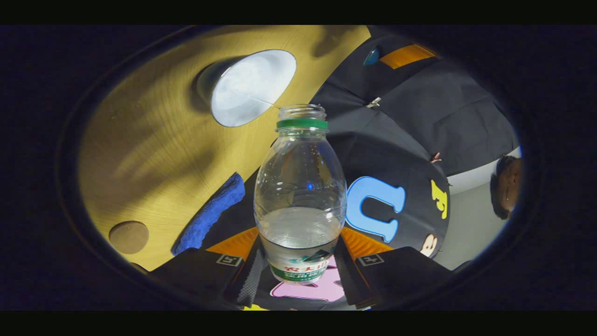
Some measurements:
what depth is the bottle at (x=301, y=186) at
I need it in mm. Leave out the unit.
90
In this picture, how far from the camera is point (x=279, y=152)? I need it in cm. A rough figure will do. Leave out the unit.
9
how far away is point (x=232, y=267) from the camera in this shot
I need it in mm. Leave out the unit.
68
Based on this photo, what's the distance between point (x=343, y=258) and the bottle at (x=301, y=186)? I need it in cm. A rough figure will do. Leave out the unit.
7
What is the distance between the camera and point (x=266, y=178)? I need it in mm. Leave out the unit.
97
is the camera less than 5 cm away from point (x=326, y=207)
No
